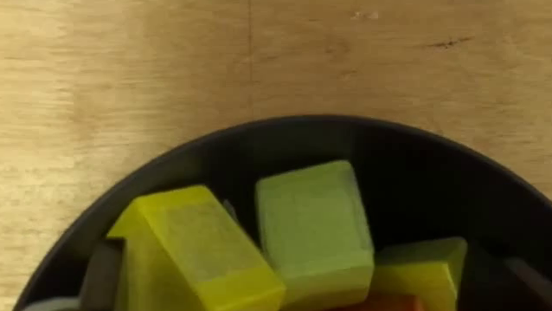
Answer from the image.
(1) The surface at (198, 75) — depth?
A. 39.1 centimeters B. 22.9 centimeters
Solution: B. 22.9 centimeters
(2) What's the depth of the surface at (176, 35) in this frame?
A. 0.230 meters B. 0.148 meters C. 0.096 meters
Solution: A. 0.230 meters
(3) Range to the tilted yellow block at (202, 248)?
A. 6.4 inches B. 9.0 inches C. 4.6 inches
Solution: A. 6.4 inches
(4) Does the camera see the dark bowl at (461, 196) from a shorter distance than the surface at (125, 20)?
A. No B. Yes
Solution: B. Yes
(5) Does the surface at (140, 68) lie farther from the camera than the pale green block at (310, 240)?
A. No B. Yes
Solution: B. Yes
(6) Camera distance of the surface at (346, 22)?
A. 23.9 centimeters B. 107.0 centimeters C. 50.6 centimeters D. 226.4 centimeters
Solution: A. 23.9 centimeters
